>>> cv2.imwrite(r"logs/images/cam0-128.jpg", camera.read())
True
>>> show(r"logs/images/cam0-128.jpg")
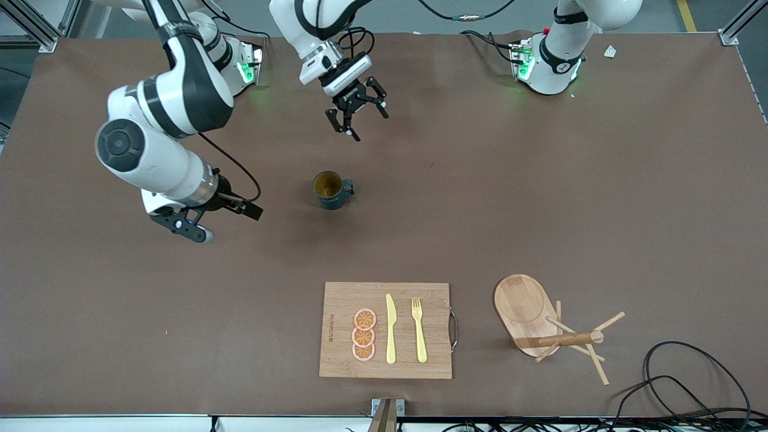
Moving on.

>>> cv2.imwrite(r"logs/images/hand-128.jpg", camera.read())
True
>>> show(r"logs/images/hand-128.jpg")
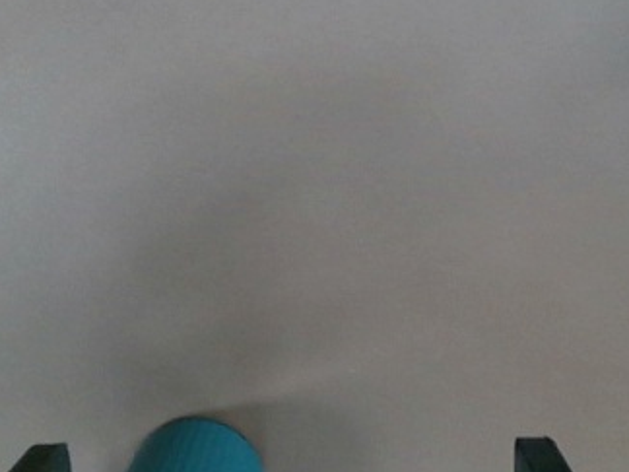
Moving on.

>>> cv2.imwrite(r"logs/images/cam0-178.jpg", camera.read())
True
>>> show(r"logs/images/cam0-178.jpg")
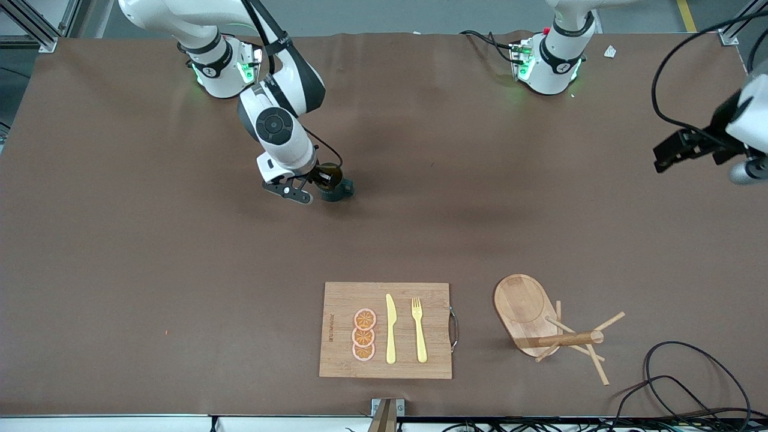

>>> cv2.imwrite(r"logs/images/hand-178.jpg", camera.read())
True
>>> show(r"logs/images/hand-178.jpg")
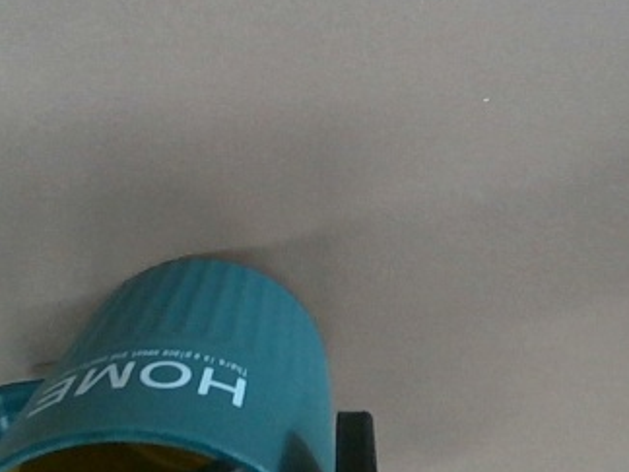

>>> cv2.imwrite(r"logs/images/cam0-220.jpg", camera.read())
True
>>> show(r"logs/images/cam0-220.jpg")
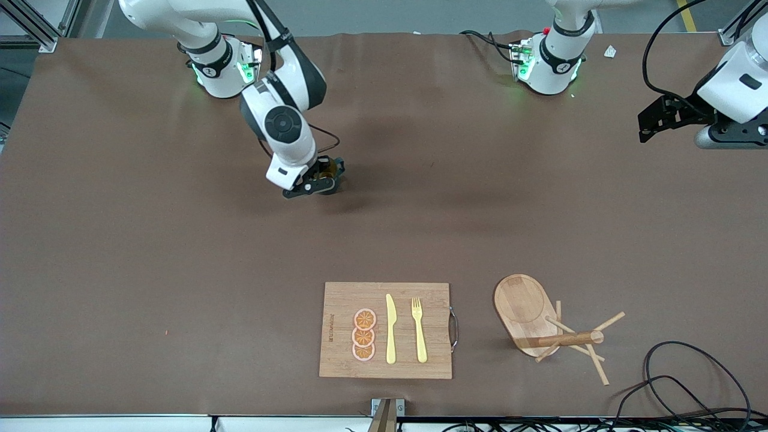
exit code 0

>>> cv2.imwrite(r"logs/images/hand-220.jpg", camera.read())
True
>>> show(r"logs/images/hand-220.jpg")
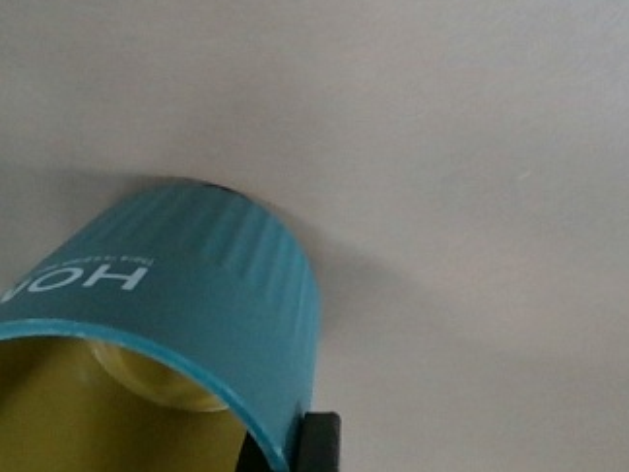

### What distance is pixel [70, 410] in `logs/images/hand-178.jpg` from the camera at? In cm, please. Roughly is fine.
15 cm.

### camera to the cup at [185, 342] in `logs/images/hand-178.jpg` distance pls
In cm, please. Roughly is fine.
17 cm.

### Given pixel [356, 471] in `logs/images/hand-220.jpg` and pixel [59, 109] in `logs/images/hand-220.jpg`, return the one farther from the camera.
Pixel [356, 471] in `logs/images/hand-220.jpg`.

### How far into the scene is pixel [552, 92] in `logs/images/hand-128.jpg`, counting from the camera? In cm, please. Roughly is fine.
36 cm.

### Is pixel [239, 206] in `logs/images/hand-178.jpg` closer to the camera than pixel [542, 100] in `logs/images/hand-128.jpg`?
Yes.

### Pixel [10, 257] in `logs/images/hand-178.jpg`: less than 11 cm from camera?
No.

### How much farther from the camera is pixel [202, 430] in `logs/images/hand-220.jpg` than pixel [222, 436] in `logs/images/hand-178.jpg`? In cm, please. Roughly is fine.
8 cm.

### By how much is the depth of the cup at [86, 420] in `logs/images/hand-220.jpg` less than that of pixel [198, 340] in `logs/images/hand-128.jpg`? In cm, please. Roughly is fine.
22 cm.

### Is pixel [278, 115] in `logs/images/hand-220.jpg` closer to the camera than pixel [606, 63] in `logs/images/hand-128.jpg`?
Yes.

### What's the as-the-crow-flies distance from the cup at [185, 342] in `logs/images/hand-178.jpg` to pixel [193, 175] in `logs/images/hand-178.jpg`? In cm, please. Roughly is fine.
7 cm.

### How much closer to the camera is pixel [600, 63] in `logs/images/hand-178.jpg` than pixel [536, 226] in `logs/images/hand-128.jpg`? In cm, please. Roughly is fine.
18 cm.

